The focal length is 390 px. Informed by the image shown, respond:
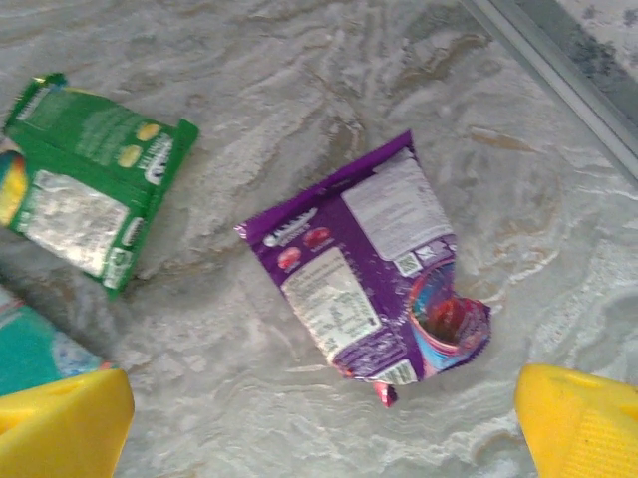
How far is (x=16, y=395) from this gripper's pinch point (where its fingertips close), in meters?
0.064

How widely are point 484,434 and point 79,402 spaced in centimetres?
24.3

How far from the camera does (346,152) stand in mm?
296

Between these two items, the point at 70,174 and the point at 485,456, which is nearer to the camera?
the point at 485,456

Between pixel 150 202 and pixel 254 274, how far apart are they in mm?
90

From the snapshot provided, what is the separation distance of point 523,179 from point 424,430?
18.7cm

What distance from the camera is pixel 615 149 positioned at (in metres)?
0.280

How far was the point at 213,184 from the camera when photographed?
0.299m

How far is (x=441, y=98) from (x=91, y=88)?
0.958 ft

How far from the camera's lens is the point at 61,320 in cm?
28.3

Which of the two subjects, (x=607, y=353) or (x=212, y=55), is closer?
(x=607, y=353)

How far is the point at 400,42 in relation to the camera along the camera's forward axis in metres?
0.316

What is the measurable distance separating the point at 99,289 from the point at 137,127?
122mm

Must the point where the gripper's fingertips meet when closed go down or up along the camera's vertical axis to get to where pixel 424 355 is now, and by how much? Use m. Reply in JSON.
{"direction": "down", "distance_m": 0.025}

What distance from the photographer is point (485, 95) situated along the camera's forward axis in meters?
0.298

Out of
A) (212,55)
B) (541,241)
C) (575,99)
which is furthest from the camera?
(212,55)

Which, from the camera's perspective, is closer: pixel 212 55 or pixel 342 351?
pixel 342 351

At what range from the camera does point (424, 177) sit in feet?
0.851

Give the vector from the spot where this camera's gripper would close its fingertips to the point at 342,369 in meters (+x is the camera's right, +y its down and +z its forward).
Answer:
(0.011, 0.037, 0.121)

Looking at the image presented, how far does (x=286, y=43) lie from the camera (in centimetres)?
32.5

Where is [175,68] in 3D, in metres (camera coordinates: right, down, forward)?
(-0.122, -0.145, 0.328)

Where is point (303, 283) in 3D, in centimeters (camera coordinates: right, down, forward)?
(-1.0, 2.7, 24.3)

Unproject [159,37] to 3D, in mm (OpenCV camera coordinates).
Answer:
(-140, -177, 337)

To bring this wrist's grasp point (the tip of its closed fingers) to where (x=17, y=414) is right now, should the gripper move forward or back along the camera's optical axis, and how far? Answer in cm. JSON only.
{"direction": "back", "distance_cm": 2.3}

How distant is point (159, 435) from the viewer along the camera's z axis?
25.8 cm

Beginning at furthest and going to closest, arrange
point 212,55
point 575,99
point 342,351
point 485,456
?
point 212,55, point 575,99, point 485,456, point 342,351

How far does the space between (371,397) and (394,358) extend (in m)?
0.065
